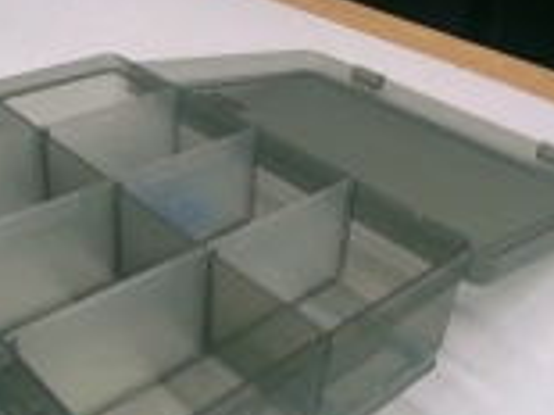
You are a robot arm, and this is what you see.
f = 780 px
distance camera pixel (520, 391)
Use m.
0.250 m
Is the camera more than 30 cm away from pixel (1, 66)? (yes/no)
Yes
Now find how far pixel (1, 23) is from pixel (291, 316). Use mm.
374 mm
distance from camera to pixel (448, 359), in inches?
10.2 in
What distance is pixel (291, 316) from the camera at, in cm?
20.6 cm
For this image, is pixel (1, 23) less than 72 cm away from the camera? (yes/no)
Yes
